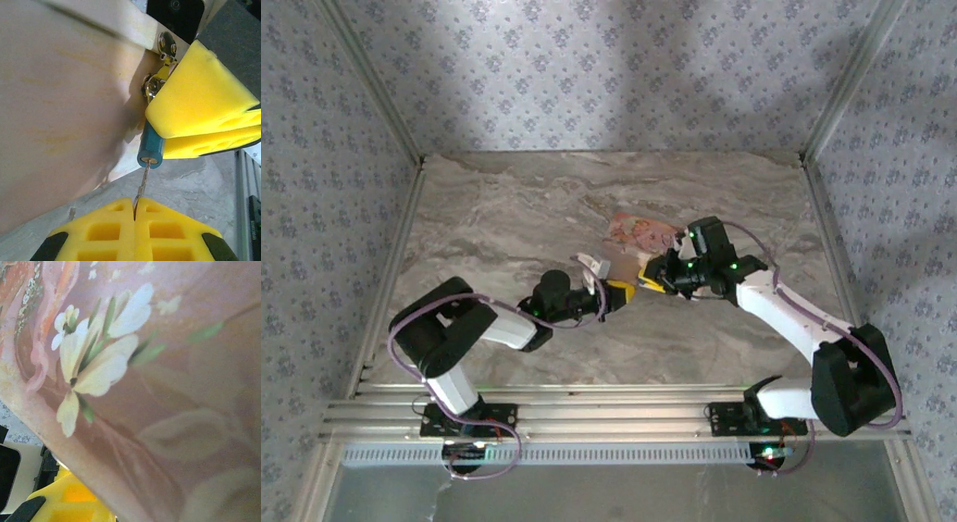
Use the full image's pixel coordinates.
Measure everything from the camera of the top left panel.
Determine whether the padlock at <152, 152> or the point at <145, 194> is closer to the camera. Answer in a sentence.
It's the padlock at <152, 152>.
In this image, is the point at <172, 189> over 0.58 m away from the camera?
Nope.
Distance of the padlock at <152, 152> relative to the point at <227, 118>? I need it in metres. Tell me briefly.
Best guess: 0.029 m.
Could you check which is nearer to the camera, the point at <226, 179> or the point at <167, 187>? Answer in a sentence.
The point at <167, 187> is closest.
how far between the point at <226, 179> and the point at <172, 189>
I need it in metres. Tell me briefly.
Estimated: 0.194 m.
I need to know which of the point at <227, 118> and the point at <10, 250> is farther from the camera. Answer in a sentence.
The point at <10, 250> lies farther out.
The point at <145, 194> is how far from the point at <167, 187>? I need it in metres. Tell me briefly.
About 0.050 m, straight-line.
